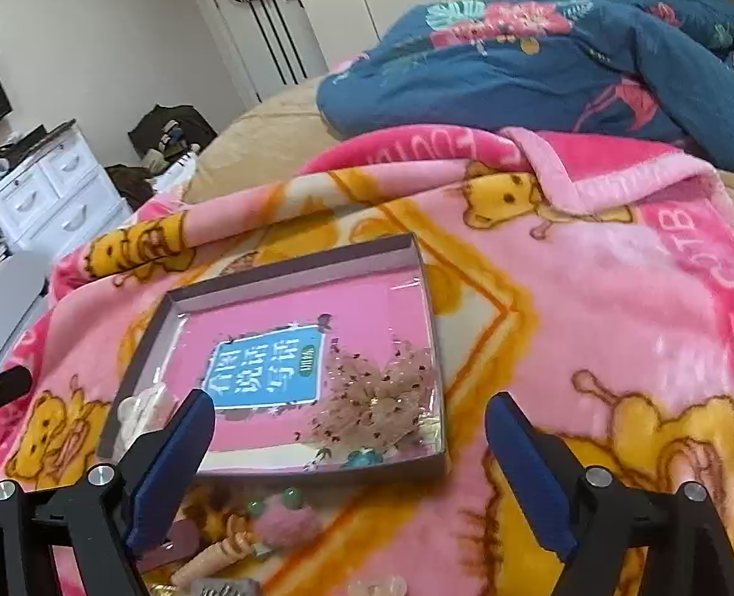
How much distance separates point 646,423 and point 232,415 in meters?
0.329

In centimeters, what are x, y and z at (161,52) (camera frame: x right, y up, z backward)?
(-143.8, 174.9, -201.9)

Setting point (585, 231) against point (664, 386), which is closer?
point (664, 386)

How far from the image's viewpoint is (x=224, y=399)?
32.7cm

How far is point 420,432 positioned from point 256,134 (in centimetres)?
103.0

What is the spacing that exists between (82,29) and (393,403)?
2566mm

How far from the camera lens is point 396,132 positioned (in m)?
0.488

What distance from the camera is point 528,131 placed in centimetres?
42.9

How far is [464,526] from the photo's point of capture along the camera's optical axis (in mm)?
203

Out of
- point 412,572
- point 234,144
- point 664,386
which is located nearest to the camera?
point 412,572

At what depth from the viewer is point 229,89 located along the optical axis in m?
2.852

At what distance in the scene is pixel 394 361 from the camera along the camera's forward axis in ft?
0.890

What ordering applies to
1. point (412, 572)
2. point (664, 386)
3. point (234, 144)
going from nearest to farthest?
1. point (412, 572)
2. point (664, 386)
3. point (234, 144)

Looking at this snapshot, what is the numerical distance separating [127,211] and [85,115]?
777 millimetres

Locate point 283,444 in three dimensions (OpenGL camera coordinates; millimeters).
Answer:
(-65, -115, -280)

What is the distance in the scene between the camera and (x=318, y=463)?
0.261 m

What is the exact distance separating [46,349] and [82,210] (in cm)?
113.6

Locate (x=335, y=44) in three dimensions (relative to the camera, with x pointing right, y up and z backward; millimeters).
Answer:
(-197, 1713, -2179)

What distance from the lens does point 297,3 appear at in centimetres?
235.0

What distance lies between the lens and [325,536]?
0.220 metres

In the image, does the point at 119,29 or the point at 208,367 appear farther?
the point at 119,29

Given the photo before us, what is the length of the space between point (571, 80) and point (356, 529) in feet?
1.901

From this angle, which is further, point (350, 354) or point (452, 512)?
point (350, 354)
